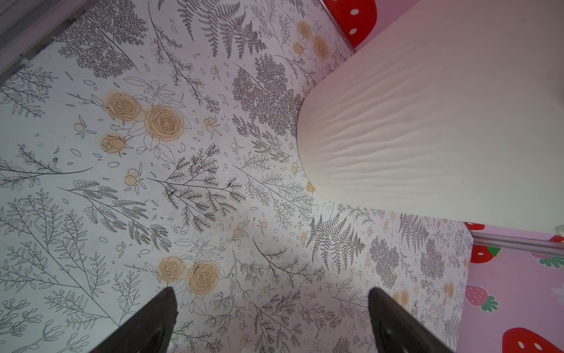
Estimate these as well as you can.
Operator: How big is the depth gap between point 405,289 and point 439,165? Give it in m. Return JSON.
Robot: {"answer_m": 0.321}
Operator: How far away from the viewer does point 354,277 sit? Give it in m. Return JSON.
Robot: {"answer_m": 0.397}
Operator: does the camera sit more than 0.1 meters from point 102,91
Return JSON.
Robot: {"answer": true}
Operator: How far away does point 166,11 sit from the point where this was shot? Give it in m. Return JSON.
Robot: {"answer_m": 0.239}
